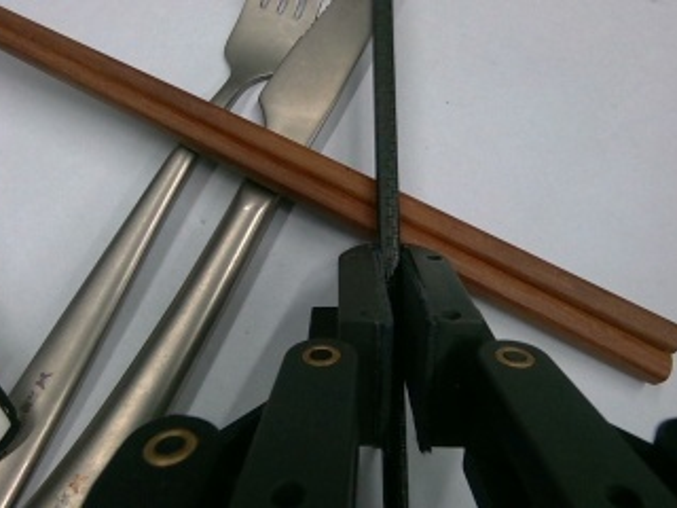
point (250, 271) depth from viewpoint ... 11.1 cm
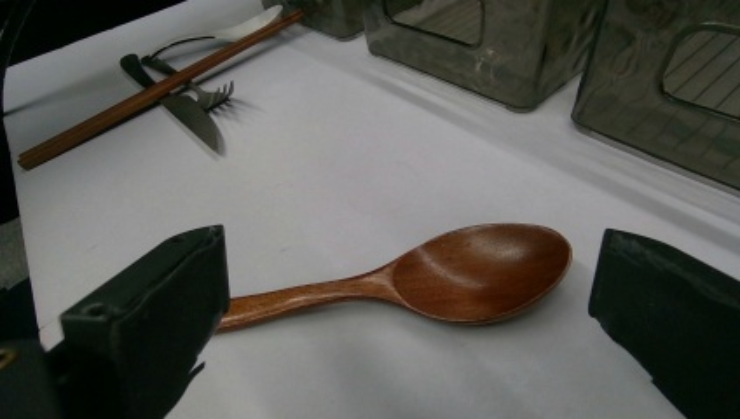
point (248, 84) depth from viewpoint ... 30.2 cm
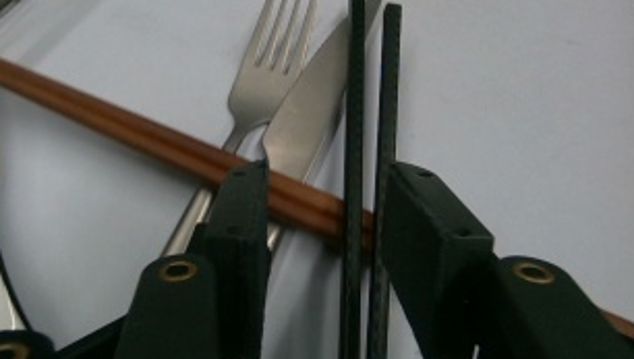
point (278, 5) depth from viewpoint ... 19.8 cm
